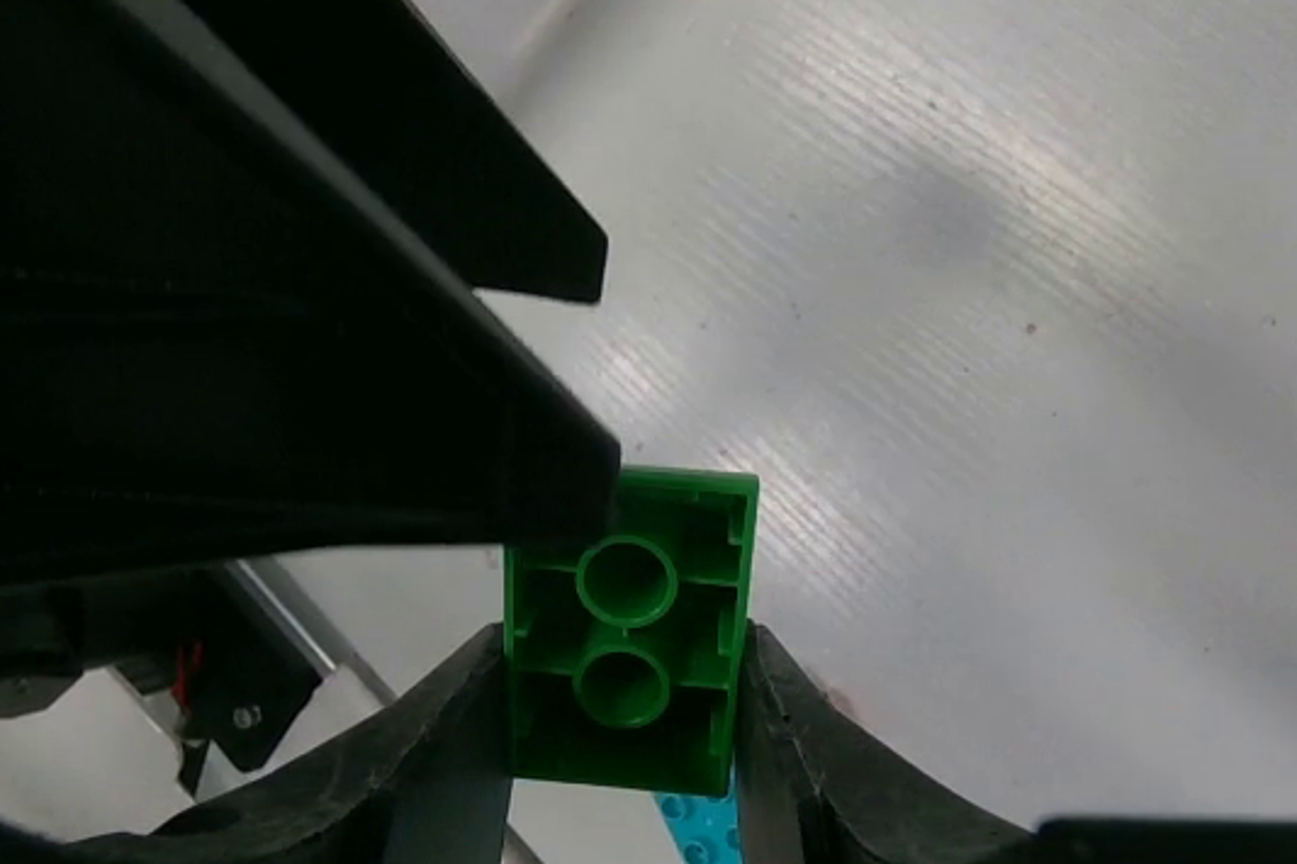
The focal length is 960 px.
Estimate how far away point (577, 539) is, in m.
0.099
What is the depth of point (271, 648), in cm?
44.2
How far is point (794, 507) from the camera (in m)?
0.335
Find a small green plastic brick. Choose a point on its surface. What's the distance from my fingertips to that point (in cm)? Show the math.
Where the fingertips would meet: at (624, 644), depth: about 14.9 cm
Small green plastic brick: at (626, 629), depth: about 12.9 cm
Ahead = object depth - fingertip depth = 12.9 - 14.9 = -2.0 cm
Right of the fingertips: about 0.1 cm
Down from the fingertips: about -0.5 cm
Total distance = sqrt(ahead^2 + right^2 + down^2) = sqrt((-2.0)^2 + 0.1^2 + (-0.5)^2) = 2.1 cm
